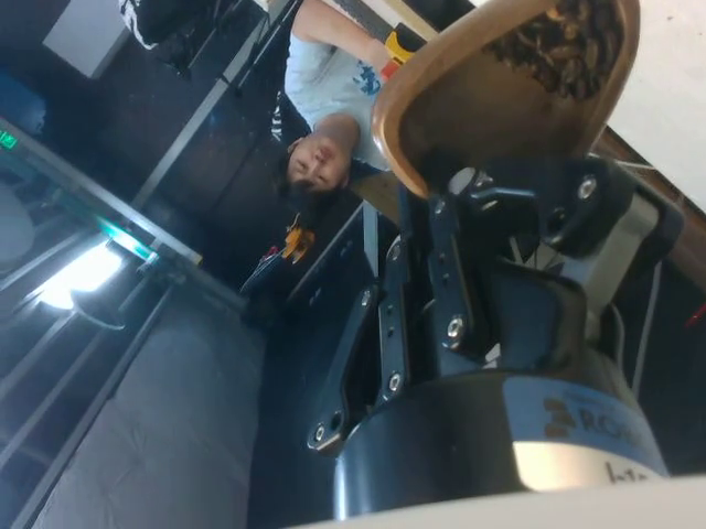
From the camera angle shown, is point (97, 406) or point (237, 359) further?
point (237, 359)

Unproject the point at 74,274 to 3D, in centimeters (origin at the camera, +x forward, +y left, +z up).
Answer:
(377.9, 156.8, 0.6)

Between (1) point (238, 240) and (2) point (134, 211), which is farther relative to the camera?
(1) point (238, 240)

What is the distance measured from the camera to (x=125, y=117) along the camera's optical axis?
4547mm

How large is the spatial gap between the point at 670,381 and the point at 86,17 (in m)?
4.116

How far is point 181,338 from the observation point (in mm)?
4018

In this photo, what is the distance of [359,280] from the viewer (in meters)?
4.021

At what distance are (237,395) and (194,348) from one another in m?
0.397

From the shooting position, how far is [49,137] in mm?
4514

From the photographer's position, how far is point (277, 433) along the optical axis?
3.425 m

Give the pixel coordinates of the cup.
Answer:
[485,95]

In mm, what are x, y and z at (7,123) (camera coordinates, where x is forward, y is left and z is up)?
(4167, 2141, 937)

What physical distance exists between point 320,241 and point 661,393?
3.654 m

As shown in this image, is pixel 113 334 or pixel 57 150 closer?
pixel 113 334

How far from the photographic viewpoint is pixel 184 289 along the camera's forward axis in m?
4.673

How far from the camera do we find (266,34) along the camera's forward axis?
437.7 centimetres

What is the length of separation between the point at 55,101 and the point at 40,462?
2.810m

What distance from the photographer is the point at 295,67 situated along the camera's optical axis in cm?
190.4

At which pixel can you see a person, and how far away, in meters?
(321, 111), 1.964 meters
